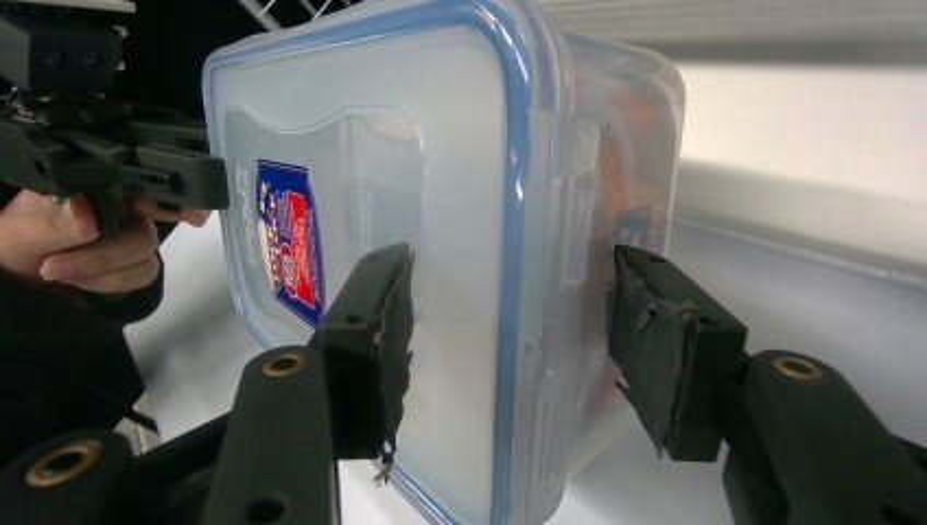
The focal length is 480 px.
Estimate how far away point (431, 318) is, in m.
0.098
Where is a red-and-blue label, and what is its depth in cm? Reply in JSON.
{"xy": [287, 215], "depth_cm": 17.5}
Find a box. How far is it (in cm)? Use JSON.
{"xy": [451, 130], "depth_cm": 8.4}
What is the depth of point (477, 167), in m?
0.081
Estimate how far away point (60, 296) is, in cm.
29.3
